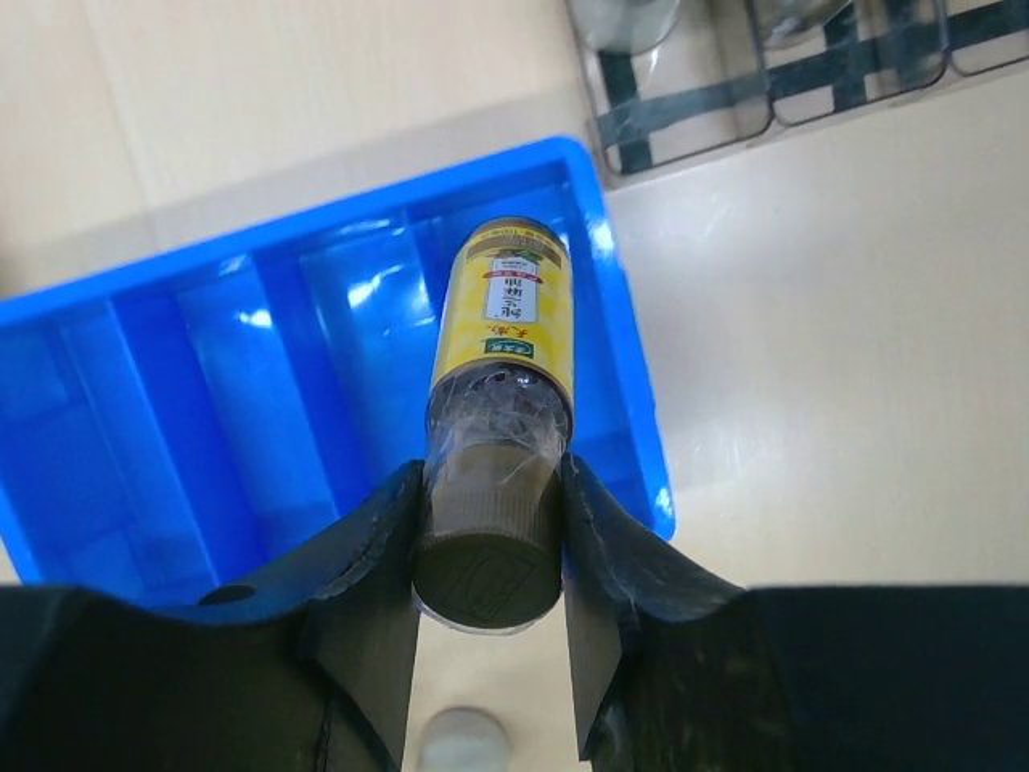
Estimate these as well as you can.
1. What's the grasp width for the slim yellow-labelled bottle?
3.3 centimeters wide.
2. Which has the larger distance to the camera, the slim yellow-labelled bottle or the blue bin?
Probably the blue bin.
